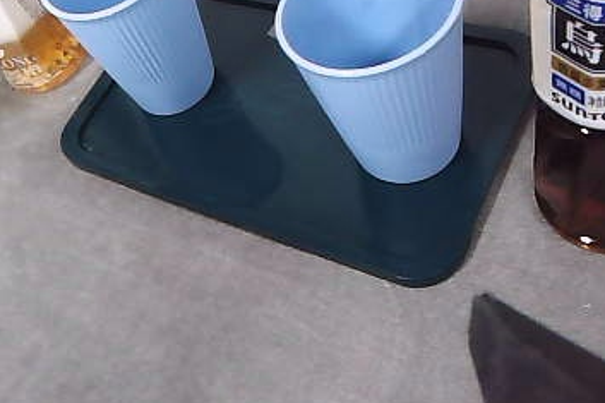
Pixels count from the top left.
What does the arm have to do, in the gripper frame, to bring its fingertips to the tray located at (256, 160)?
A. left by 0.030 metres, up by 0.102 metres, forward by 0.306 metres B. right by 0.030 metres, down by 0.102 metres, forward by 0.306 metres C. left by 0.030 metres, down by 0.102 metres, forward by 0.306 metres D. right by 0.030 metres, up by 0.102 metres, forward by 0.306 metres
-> B. right by 0.030 metres, down by 0.102 metres, forward by 0.306 metres
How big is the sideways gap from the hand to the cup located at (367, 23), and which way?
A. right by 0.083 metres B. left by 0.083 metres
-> A. right by 0.083 metres
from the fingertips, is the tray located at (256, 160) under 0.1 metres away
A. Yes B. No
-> B. No
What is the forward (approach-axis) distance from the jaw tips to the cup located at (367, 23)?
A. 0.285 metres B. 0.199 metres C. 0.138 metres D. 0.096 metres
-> A. 0.285 metres
